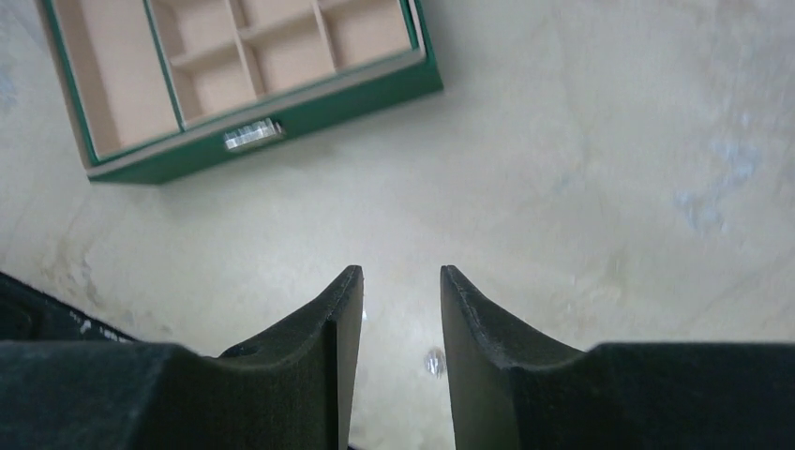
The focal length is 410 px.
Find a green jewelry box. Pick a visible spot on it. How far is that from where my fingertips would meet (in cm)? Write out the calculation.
Where the fingertips would meet: at (400, 273), depth ~ 15.0 cm
Green jewelry box: at (202, 80), depth ~ 24.9 cm
Forward = object depth - fingertip depth = 24.9 - 15.0 = 9.9 cm
Right of the fingertips ~ -12.3 cm
Down from the fingertips ~ -10.8 cm
Straight-line distance = sqrt(forward**2 + right**2 + down**2) = sqrt(9.9**2 + (-12.3)**2 + (-10.8)**2) = 19.1 cm
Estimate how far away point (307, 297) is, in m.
0.298
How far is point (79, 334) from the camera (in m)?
0.330
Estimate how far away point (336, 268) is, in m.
0.293
